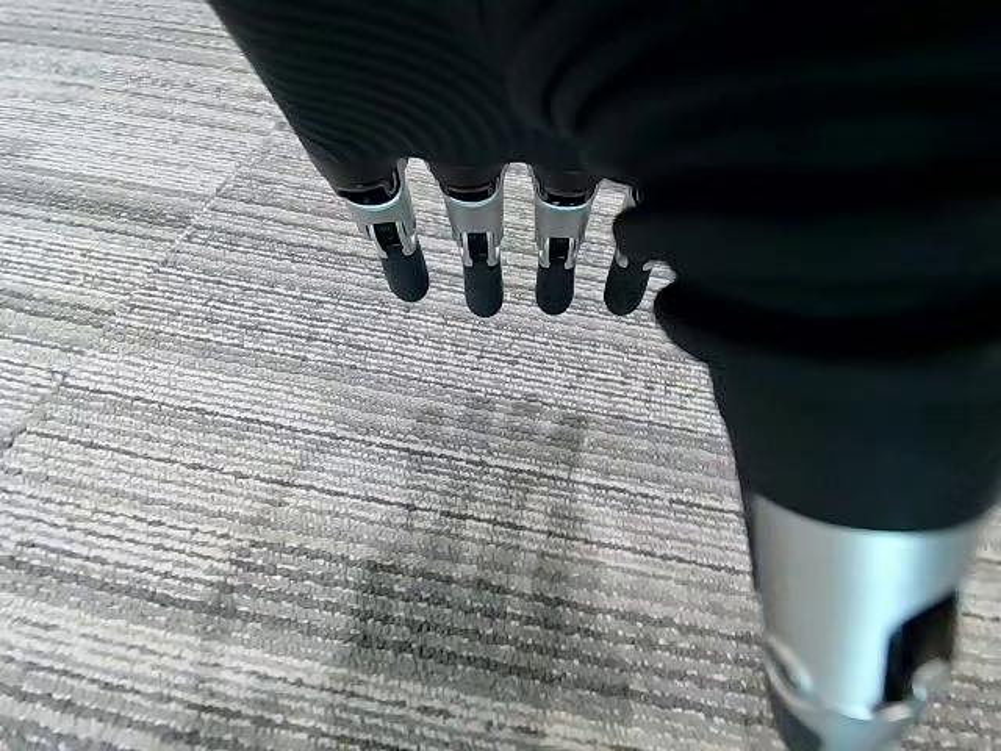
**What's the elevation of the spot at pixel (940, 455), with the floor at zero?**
14.4 cm

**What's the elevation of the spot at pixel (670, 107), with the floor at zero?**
16.2 cm

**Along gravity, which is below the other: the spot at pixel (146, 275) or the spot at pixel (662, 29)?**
the spot at pixel (146, 275)

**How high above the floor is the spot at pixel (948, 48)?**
17.2 cm

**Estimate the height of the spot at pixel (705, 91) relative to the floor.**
16.5 cm

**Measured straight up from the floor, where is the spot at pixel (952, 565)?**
13.0 cm

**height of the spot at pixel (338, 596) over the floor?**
0.0 cm

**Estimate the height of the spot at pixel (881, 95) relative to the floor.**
16.8 cm

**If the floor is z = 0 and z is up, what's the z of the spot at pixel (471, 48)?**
15.7 cm

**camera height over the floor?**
18.7 cm

